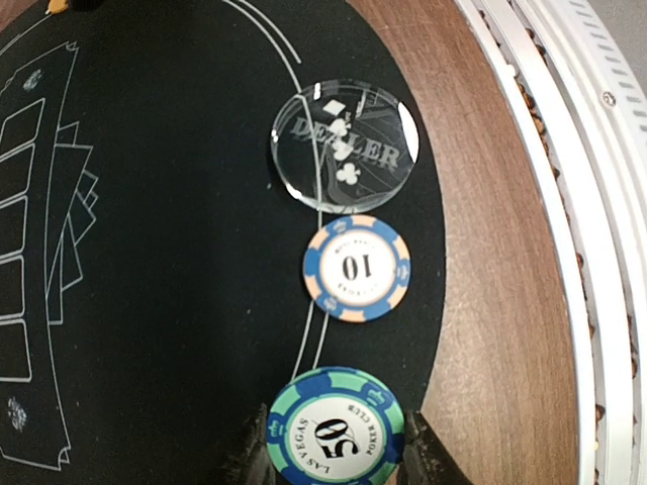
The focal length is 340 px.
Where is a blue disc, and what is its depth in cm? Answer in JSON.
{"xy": [336, 421], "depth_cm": 8.2}
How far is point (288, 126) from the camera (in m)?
0.139
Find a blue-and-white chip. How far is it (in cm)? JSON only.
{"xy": [358, 260], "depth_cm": 12.6}
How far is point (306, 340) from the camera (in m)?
0.128
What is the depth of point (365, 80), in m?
0.147
